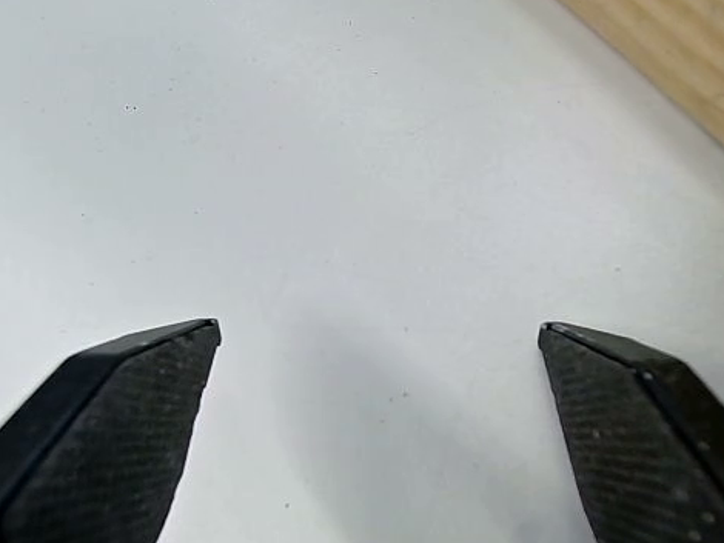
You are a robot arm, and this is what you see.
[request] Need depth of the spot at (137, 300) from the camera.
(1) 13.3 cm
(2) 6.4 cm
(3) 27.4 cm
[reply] 1
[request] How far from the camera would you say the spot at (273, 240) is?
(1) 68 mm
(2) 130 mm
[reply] 2
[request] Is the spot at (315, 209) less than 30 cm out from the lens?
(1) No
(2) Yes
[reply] 2
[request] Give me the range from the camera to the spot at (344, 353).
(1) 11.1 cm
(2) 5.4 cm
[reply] 1
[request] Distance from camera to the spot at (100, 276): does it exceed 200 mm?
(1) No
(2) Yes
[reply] 1
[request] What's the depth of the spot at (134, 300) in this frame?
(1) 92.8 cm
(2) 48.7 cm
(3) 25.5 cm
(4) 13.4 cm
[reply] 4
